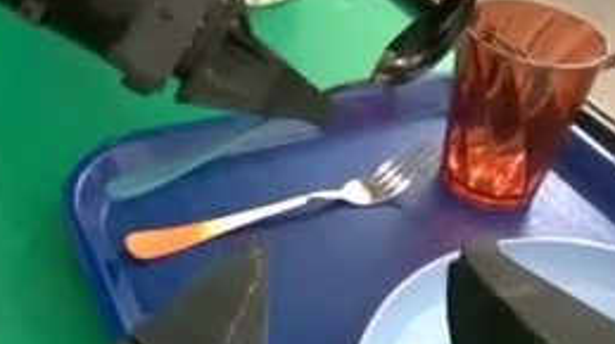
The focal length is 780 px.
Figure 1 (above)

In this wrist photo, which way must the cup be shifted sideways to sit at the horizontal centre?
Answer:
Left
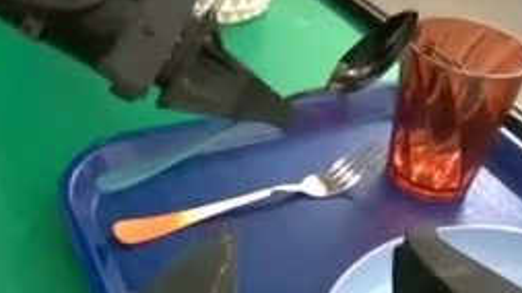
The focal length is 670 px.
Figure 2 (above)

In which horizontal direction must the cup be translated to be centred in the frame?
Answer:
Left
